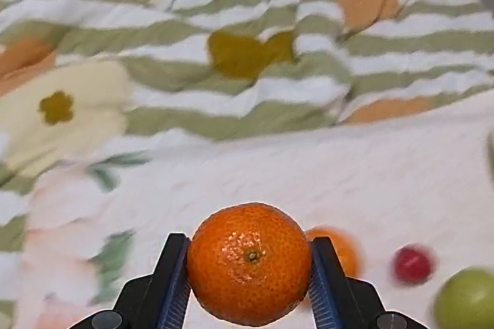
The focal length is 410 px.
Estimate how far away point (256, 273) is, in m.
0.095
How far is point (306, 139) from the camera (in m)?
0.400
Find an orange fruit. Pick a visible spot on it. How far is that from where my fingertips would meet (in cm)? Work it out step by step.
Where the fingertips would meet: at (250, 249), depth ~ 13.1 cm
Orange fruit: at (247, 255), depth ~ 9.7 cm
Forward = object depth - fingertip depth = 9.7 - 13.1 = -3.4 cm
Right of the fingertips ~ -0.1 cm
Down from the fingertips ~ -0.7 cm
Straight-line distance = sqrt(forward**2 + right**2 + down**2) = sqrt((-3.4)**2 + (-0.1)**2 + (-0.7)**2) = 3.5 cm
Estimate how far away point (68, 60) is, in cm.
76.4
